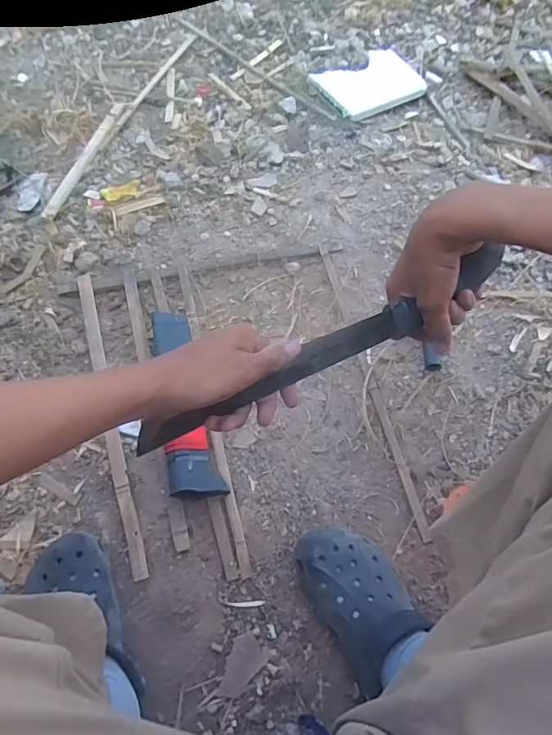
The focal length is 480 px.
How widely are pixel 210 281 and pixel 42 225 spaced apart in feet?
1.088

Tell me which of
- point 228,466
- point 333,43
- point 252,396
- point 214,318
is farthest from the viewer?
point 333,43

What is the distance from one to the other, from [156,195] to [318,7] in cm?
72.6

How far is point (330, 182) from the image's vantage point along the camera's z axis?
3.190 ft

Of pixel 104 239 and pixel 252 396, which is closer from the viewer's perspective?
pixel 252 396

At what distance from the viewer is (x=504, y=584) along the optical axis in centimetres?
32.9

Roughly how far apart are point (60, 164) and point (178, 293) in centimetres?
37.8

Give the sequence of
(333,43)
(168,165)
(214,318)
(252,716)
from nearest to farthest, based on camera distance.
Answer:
(252,716) → (214,318) → (168,165) → (333,43)

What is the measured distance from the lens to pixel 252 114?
40.69 inches

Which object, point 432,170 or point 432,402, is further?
point 432,170

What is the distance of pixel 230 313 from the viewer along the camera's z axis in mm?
820

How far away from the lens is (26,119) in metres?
0.969

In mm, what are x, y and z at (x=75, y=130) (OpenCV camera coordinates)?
(-405, -480, 967)

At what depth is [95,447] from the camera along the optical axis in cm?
69.4

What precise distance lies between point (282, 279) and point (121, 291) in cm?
28.1

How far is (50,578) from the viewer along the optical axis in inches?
22.20

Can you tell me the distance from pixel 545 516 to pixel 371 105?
1.005m

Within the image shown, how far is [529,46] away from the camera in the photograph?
3.822 ft

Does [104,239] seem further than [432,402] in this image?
Yes

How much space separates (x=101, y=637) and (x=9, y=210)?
2.501ft

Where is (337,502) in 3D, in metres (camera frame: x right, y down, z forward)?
(0.087, 0.194, 0.684)

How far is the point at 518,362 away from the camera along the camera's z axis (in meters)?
0.786

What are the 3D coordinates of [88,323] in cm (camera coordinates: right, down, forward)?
(-30.0, -7.0, 76.5)
